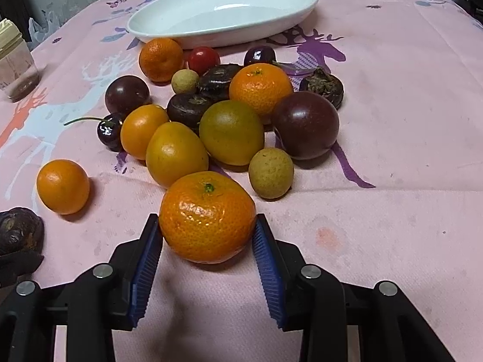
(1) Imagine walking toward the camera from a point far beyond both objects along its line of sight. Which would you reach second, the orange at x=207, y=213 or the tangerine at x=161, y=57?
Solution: the orange
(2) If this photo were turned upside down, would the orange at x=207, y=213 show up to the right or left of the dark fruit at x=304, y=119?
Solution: right
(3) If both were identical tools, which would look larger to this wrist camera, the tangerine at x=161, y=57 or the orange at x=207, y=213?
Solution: the orange
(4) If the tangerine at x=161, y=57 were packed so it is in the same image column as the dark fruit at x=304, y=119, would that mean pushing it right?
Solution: yes
